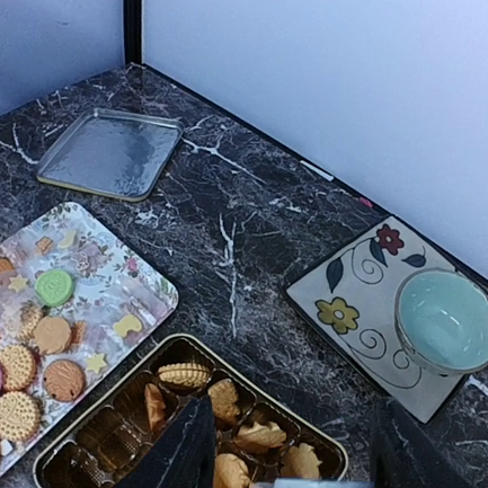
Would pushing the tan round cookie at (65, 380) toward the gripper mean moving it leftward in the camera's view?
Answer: no
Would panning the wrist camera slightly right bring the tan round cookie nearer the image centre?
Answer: no
